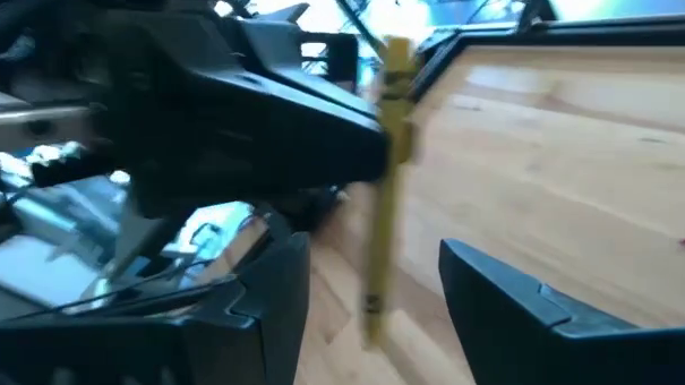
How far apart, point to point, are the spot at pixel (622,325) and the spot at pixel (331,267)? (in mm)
~434 millimetres
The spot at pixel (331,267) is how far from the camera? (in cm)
~48 centimetres
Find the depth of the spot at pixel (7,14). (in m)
~0.14 metres
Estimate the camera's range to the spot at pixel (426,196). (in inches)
~17 inches
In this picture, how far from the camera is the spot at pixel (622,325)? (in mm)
~60 millimetres
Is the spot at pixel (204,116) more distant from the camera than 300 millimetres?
no
